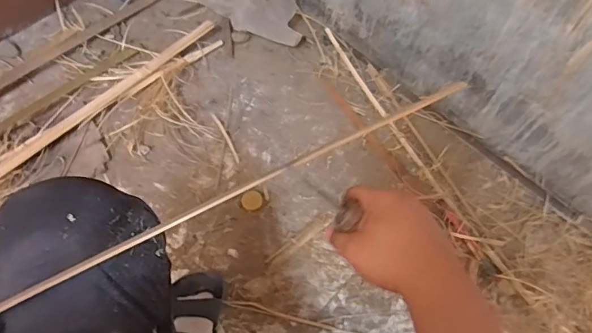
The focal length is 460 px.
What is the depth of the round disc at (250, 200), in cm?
85.8
